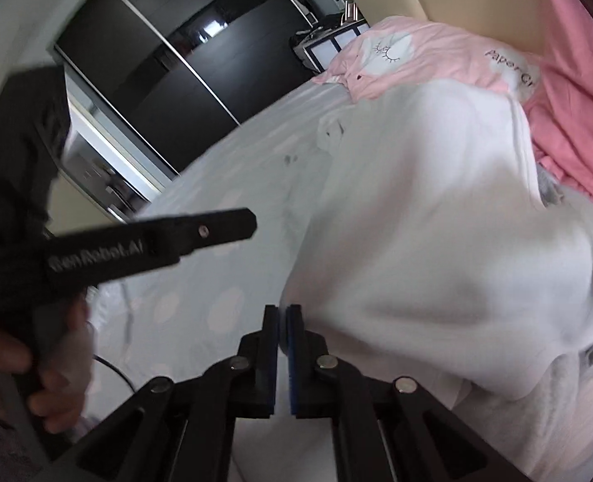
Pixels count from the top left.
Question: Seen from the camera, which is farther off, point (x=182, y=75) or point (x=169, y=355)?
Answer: Point (x=182, y=75)

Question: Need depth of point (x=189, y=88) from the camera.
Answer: ~157.3 cm

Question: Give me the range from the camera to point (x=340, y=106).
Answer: ~54.1 cm

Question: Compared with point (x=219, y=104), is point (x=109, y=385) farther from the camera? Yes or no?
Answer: No

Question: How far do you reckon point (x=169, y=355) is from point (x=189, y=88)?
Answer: ~192.3 cm

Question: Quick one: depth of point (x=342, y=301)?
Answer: ~15.3 cm

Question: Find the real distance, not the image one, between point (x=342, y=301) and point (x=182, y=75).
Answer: ~205.4 cm

